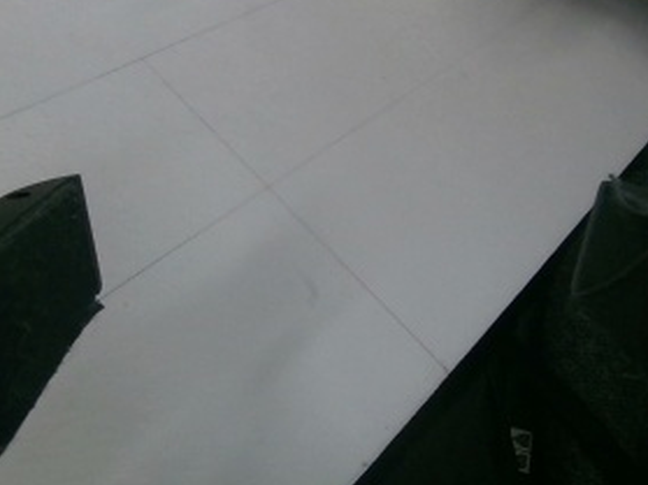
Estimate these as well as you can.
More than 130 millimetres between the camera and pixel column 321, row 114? Yes
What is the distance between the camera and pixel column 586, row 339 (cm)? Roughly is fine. Around 24 centimetres.
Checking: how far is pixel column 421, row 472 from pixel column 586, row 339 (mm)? Roughly 100 millimetres in a straight line.
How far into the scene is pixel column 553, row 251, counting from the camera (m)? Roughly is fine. It's roughly 0.24 metres from the lens.
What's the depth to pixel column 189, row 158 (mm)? The camera is 218 millimetres from pixel column 189, row 158.
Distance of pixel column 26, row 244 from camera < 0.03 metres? No
